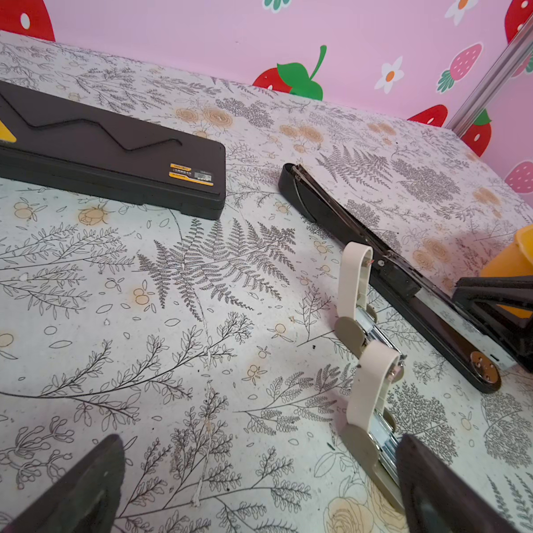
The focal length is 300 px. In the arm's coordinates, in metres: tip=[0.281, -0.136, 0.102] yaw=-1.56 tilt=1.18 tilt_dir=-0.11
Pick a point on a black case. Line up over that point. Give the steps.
Black case: at (84, 149)
Going straight down, the gripper lands at: (210, 492)
Gap right in the picture ≈ -0.132 m
Gap up in the picture ≈ 0.214 m
Picture right, in the arm's axes = (cos(yaw), sin(yaw)) = (cos(-1.56), sin(-1.56)) = (0.011, -1.000)
Picture up, in the arm's axes = (-sin(yaw), cos(yaw)) = (1.000, 0.011)
Move = gap right * picture right + gap up * picture up = -0.132 * (0.011, -1.000) + 0.214 * (1.000, 0.011) = (0.213, 0.134) m
Goal = tip + move = (0.281, -0.136) + (0.213, 0.134) = (0.494, -0.002) m
Distance to move = sqrt(0.213^2 + 0.134^2) = 0.252 m
Lined up already (within 0.02 m)? 0.252 >= 0.02, so no
